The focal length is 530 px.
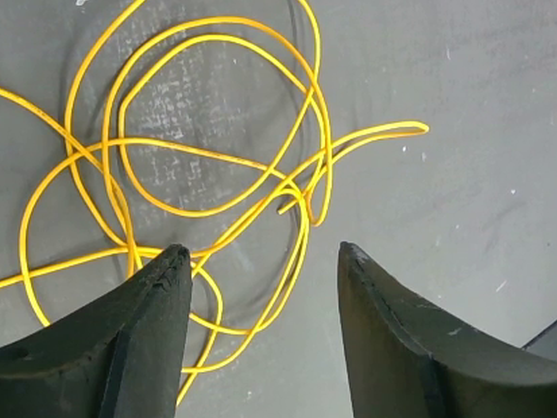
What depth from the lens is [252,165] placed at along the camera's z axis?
0.680 feet

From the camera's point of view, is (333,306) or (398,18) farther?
(333,306)

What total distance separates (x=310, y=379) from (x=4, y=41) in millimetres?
209

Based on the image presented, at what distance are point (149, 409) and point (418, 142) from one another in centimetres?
21.4

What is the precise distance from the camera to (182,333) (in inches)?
5.21

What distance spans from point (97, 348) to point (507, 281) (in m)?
0.344

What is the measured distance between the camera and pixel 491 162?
317 mm

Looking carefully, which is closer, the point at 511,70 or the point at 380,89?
the point at 380,89

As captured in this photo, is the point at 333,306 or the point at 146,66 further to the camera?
the point at 333,306

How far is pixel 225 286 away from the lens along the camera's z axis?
226 millimetres

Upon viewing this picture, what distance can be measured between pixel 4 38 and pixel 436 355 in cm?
15.0

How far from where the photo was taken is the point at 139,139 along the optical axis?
0.182 m

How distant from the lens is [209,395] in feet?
0.781

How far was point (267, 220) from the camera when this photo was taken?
230 mm

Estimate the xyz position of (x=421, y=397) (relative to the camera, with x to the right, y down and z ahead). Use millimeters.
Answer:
(18, 24, 69)

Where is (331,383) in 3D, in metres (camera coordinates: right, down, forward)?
(0.028, 0.093, 0.285)

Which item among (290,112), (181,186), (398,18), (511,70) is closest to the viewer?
(181,186)

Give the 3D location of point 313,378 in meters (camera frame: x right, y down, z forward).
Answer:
(0.018, 0.087, 0.276)

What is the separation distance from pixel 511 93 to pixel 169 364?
0.893 ft

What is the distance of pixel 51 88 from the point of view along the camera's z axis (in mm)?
165

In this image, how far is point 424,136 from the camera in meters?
0.276

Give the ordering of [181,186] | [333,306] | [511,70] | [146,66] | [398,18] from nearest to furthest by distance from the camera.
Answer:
[146,66] < [181,186] < [398,18] < [333,306] < [511,70]

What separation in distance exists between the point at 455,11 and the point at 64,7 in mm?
192
